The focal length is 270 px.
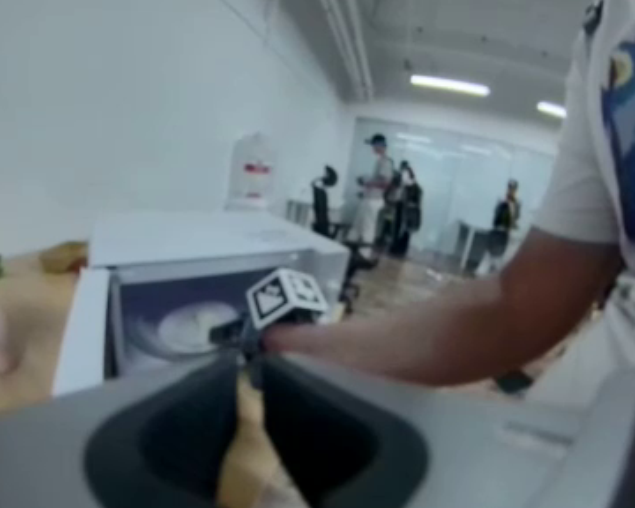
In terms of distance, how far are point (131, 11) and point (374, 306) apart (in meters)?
2.767

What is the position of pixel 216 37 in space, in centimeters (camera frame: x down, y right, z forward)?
(-129.3, -53.9, 119.8)

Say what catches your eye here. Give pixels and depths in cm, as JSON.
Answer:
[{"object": "plate", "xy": [182, 328], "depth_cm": 46.8}]

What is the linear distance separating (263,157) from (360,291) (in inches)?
68.17

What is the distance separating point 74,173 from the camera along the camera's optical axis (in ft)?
2.309

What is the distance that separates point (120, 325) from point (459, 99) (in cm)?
563.4

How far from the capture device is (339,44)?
2.625 metres

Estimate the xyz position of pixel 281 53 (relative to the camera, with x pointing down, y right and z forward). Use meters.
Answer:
(-1.785, -0.238, 1.987)

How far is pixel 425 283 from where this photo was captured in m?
3.420

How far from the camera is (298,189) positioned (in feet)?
10.728

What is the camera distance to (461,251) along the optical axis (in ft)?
15.852

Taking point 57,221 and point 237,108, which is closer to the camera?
point 57,221

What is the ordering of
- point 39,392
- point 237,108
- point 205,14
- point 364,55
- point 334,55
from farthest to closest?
point 334,55
point 364,55
point 237,108
point 205,14
point 39,392

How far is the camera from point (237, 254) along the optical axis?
37.1cm

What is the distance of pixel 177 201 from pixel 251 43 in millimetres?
1312

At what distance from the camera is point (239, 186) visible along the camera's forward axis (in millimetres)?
1772

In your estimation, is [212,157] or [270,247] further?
[212,157]

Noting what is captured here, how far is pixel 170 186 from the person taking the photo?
4.087ft
